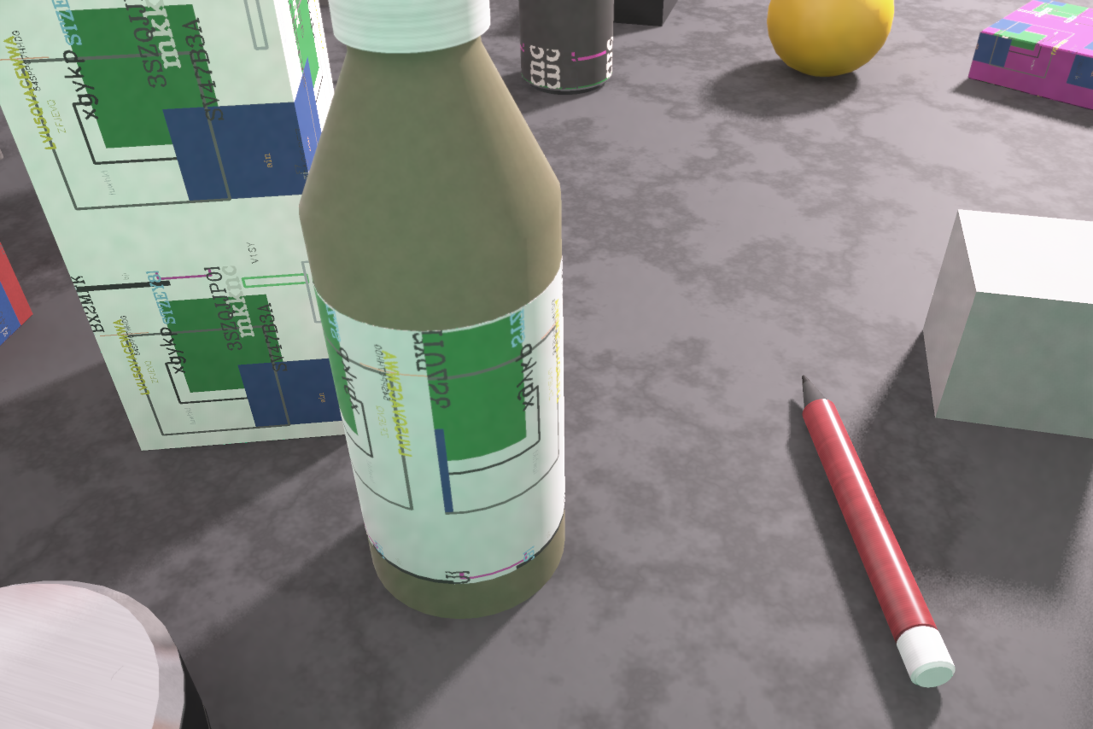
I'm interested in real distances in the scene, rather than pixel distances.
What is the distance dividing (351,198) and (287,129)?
7.2 cm

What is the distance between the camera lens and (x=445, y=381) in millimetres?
195

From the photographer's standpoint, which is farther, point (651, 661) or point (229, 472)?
point (229, 472)

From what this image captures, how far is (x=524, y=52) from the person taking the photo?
0.520 m

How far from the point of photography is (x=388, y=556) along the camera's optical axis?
241 mm

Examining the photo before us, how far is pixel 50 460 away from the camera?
0.979ft

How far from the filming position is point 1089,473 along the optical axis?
11.21 inches

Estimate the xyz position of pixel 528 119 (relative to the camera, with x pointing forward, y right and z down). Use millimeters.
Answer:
(498, -10, -133)

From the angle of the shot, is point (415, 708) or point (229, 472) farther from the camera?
point (229, 472)

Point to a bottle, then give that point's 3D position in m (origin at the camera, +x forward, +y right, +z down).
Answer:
(441, 307), at (0.184, -0.021, -0.011)

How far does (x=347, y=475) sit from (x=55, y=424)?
107 mm

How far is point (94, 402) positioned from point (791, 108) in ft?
1.236

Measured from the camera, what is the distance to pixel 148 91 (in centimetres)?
22.8

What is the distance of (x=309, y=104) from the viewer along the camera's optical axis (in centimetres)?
25.5

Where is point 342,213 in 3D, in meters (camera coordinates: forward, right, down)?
(0.179, -0.040, -0.029)

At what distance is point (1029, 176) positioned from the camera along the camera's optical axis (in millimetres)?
437

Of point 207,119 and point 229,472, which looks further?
point 229,472

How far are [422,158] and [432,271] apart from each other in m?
0.021
